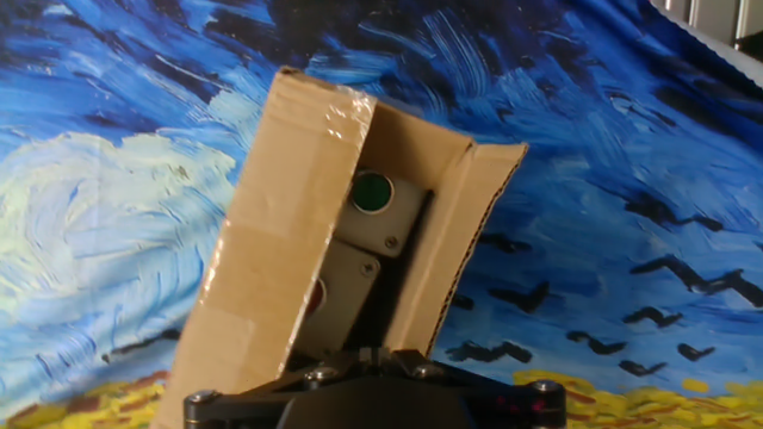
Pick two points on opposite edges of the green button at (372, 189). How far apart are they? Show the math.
Actual span ~ 2.7 cm
Opposite edges: (366, 213), (377, 172)
Apparent span = sqrt((377 - 366)**2 + (213 - 172)**2) = 42 px
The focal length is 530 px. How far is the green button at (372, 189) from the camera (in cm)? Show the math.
Distance = focal length * actual span / apparent span = 530 * 2.7 / 42 = 34.1 cm
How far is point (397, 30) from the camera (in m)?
0.413
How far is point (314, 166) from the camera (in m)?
0.272
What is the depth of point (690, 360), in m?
0.440
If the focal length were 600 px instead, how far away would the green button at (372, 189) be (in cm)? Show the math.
Distance = focal length * actual span / apparent span = 600 * 2.7 / 42 = 38.6 cm
